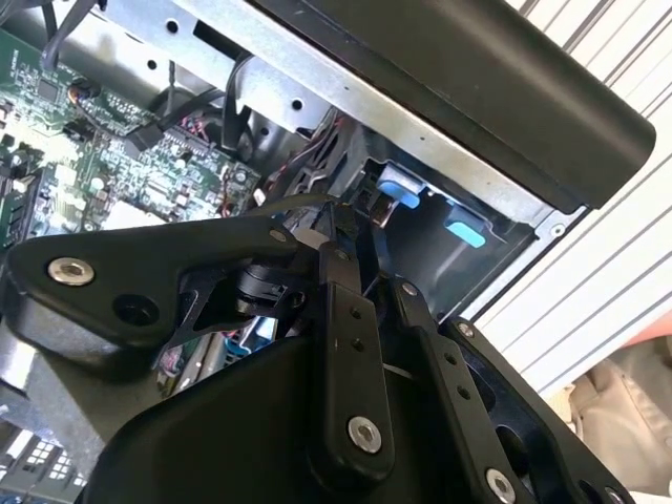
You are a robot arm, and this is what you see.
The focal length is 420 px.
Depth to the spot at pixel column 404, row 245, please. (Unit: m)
0.236 meters
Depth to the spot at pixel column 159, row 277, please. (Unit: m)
0.076 meters
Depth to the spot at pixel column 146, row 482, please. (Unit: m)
0.051 meters
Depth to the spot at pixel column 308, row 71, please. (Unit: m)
0.120 meters
